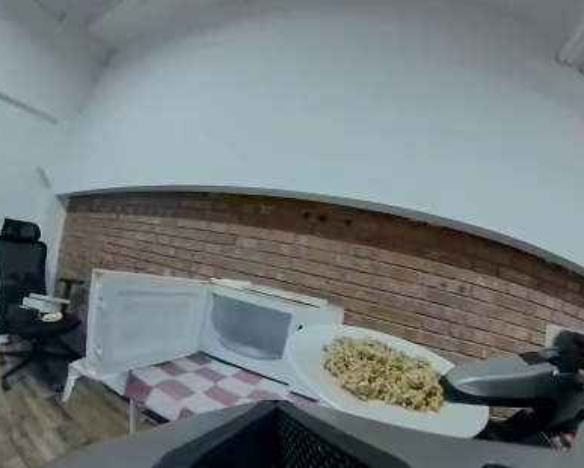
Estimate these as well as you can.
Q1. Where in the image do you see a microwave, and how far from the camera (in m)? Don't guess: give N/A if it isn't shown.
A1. x=257, y=323, 0.737 meters

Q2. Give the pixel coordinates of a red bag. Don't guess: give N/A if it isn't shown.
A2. N/A

